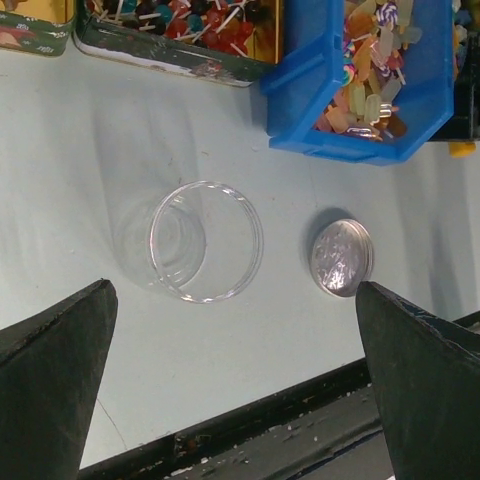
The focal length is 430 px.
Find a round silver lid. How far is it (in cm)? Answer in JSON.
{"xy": [343, 249], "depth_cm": 47.8}
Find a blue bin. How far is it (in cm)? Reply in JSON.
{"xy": [299, 87], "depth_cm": 37.6}
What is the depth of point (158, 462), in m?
0.377
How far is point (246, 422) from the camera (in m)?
0.423
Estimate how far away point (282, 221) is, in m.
0.442
